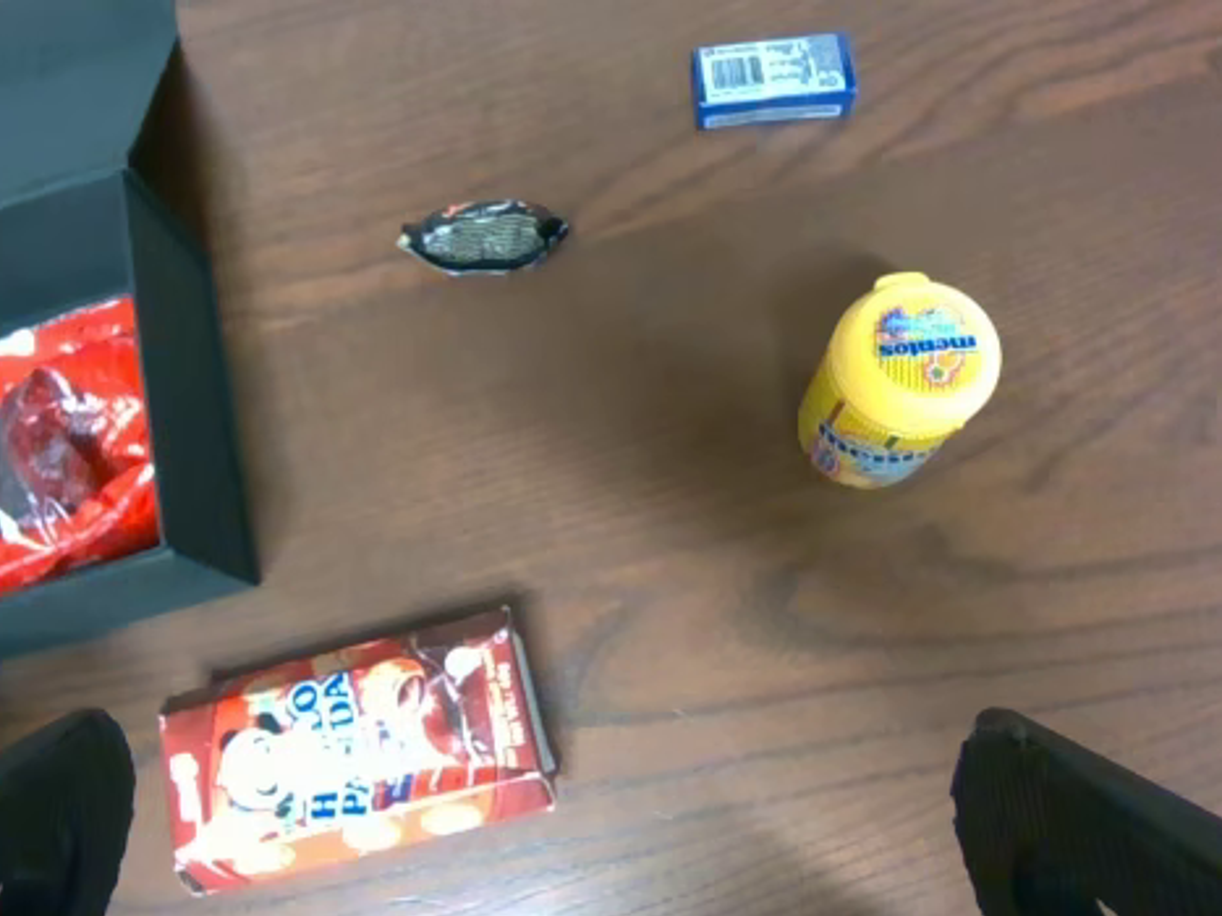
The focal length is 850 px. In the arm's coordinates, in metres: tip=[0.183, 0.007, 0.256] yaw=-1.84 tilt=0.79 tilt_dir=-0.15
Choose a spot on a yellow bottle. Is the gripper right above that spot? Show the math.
Yellow bottle: pixel (909, 367)
Spot straight below the gripper: (616, 778)
Offset right in the picture ~ 0.106 m
Offset up in the picture ~ 0.133 m
Picture right, in the arm's axes = (cos(yaw), sin(yaw)) = (cos(-1.84), sin(-1.84)) = (-0.266, -0.964)
Picture up, in the arm's axes = (-sin(yaw), cos(yaw)) = (0.964, -0.266)
Move = offset right * picture right + offset up * picture up = 0.106 * (-0.266, -0.964) + 0.133 * (0.964, -0.266) = (0.100, -0.138) m
Target = tip + move = (0.183, 0.007) + (0.100, -0.138) = (0.283, -0.131) m
Distance to move = sqrt(0.100**2 + (-0.138)**2) = 0.170 m
Lined up (within 0.02 m)? 0.170 >= 0.02, so no
